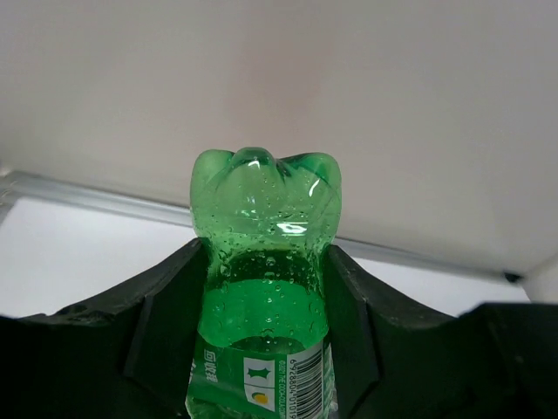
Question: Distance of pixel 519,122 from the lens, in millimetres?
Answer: 522 mm.

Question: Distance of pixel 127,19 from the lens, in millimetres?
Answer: 436 mm.

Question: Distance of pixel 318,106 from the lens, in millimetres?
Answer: 518 mm.

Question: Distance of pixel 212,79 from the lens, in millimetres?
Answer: 493 mm.

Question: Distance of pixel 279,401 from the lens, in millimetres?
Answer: 124 mm.

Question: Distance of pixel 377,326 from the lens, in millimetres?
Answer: 67 mm.

